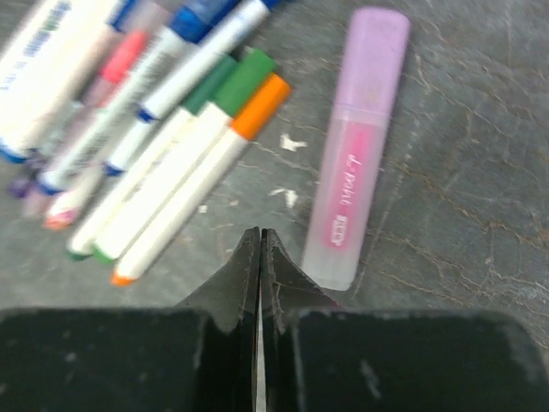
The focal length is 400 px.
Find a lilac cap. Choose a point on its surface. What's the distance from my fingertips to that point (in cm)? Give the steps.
Where the fingertips would meet: pixel (260, 236), depth: about 15.0 cm
Lilac cap: pixel (380, 26), depth: about 15.7 cm
Forward = object depth - fingertip depth = 15.7 - 15.0 = 0.7 cm
Right of the fingertips: about 4.7 cm
Down from the fingertips: about -8.2 cm
Straight-line distance = sqrt(forward^2 + right^2 + down^2) = sqrt(0.7^2 + 4.7^2 + (-8.2)^2) = 9.5 cm
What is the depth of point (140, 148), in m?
0.181
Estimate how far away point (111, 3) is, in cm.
17.4
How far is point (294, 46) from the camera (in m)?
0.179
